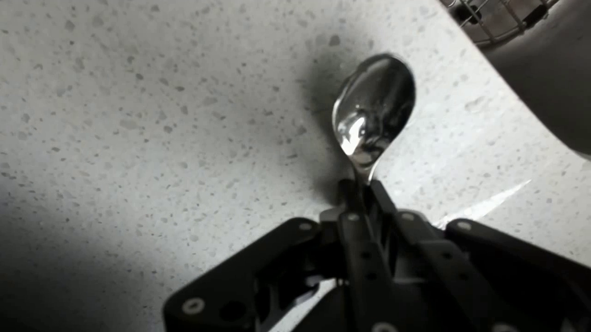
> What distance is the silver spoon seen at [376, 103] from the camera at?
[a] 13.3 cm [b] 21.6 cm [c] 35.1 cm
[a]
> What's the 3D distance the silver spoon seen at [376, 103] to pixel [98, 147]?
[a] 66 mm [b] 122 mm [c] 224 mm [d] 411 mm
[b]
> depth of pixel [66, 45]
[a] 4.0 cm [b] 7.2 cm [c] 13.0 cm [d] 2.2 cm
[c]
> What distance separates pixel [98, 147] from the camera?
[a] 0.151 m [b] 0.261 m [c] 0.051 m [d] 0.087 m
[a]
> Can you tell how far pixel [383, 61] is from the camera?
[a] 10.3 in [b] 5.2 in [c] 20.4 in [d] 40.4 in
[b]
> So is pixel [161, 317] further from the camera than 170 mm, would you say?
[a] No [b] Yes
[a]
